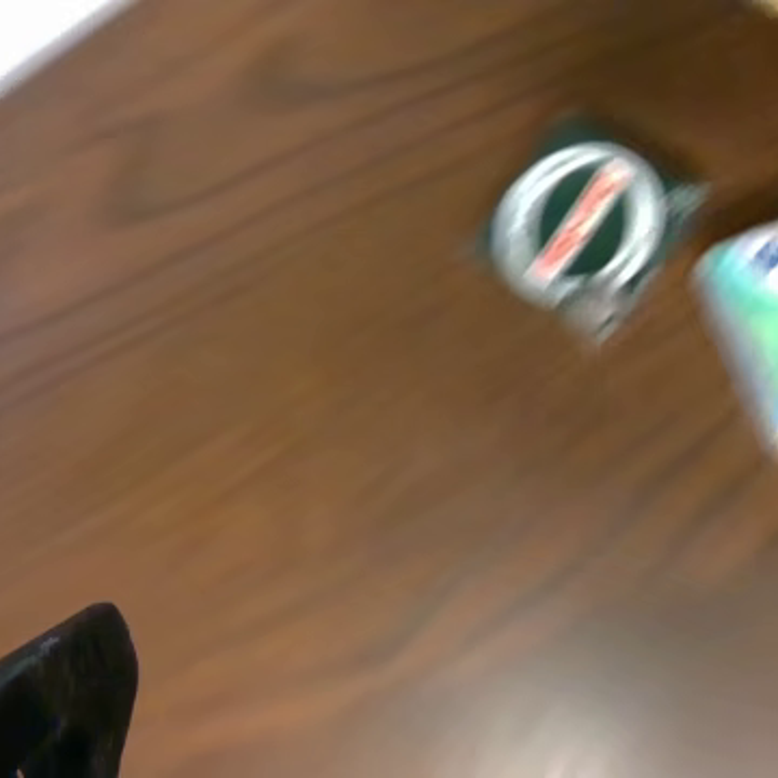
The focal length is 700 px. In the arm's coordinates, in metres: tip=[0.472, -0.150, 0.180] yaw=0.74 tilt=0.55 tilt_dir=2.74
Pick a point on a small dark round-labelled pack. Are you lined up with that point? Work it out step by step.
Small dark round-labelled pack: at (597, 206)
Where the gripper would land: (591, 507)
Gap right in the picture ~ 0.005 m
Gap up in the picture ~ 0.113 m
Picture right, in the arm's axes = (cos(yaw), sin(yaw)) = (cos(0.74), sin(0.74)) = (0.738, 0.674)
Picture up, in the arm's axes = (-sin(yaw), cos(yaw)) = (-0.674, 0.738)
Move = gap right * picture right + gap up * picture up = 0.005 * (0.738, 0.674) + 0.113 * (-0.674, 0.738) = (-0.072, 0.087) m
New position = tip + move = (0.472, -0.150) + (-0.072, 0.087) = (0.400, -0.063) m
Length of the move = sqrt((-0.072)**2 + 0.087**2) = 0.113 m
Lined up (within 0.02 m)? 0.113 >= 0.02, so no
